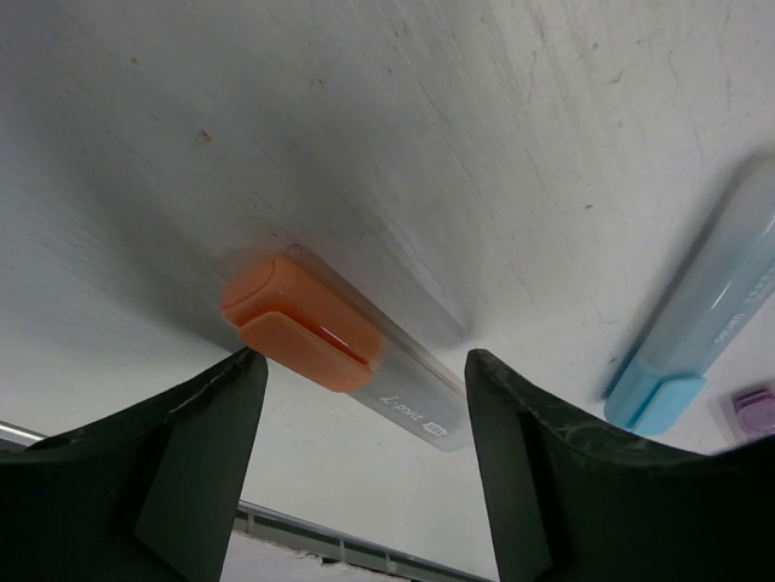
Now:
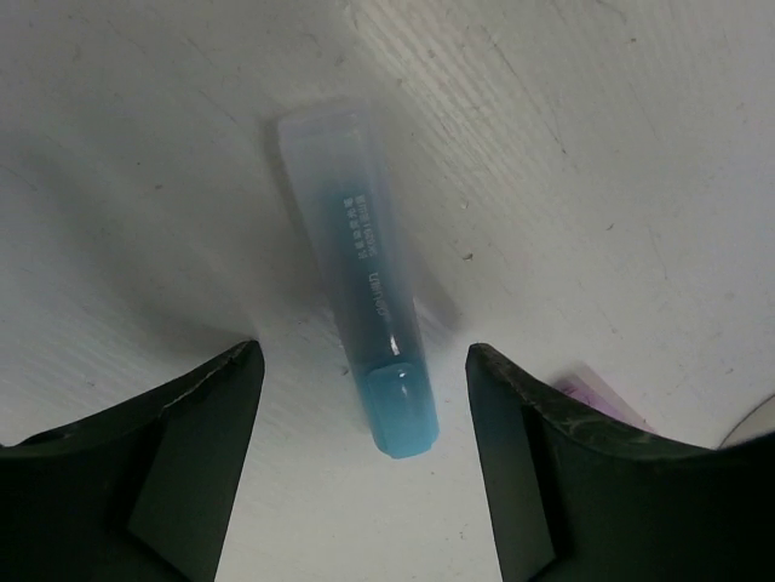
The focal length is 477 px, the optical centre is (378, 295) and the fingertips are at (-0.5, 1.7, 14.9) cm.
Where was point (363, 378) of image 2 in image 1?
[653, 382]
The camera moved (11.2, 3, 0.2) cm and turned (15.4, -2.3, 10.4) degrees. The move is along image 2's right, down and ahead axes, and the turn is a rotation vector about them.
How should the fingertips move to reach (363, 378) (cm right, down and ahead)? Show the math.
Match in image 1: (653, 382)
Lens distortion: small
Without the rotation = (653, 382) rotated by (-15.4, 2.3, -10.4) degrees = (727, 467)
Parallax in x = 727 - 363 = 364 px
Pixels from centre = 727 - 378 = 349 px
Depth = (focal length * move right - pixels from centre * move ahead) / parallax = (477 * 11.2 - 349 * 0.2) / 364 = (5342.4 - 69.8) / 364 = 5272.6 / 364 = 14.5 cm
Right of the camera = (x - centre x) * depth / focal length = (363 - 378) * 14.5 / 477 = -0.5 cm
Down from the camera = (y - centre y) * depth / focal length = (378 - 295) * 14.5 / 477 = 2.5 cm
From the fingertips = (right, down, depth) - fingertips = (-0.5, 2.5, 14.5) - (-0.5, 1.7, 14.9) = (0.0, 0.8, -0.4) cm
Between the fingers? yes
